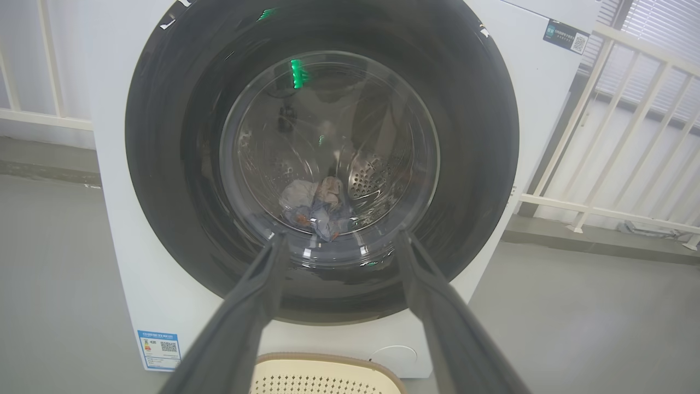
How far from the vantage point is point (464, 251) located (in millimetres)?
393

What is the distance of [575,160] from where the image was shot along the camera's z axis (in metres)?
1.331

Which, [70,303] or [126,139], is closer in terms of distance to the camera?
[126,139]

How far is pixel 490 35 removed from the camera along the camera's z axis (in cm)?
31.0

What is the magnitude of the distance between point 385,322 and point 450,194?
0.901ft

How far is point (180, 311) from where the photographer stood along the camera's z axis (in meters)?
0.434

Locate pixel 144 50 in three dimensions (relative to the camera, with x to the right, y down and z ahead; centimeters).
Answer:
(-20.7, -14.1, 25.7)

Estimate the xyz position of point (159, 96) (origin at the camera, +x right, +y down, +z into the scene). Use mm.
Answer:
(-201, -99, 274)

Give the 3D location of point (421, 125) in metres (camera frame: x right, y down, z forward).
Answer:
(0.096, -0.087, 0.356)

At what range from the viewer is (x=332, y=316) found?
0.410 m

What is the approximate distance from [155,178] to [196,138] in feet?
0.217

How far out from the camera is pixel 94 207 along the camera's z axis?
955 mm

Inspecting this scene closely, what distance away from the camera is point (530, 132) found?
368 mm

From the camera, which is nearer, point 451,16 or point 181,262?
point 451,16

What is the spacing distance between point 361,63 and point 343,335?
45.8cm

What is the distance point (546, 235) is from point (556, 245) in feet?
0.302

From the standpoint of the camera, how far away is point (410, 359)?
0.537 meters

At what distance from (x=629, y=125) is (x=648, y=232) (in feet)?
2.033

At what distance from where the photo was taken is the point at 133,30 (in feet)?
0.872

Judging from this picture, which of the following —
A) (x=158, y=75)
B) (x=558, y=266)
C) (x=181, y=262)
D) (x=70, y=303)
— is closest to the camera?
(x=158, y=75)

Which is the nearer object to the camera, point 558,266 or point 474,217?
point 474,217

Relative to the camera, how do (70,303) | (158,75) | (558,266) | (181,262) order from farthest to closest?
(558,266) → (70,303) → (181,262) → (158,75)

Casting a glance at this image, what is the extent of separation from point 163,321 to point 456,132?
0.552 meters
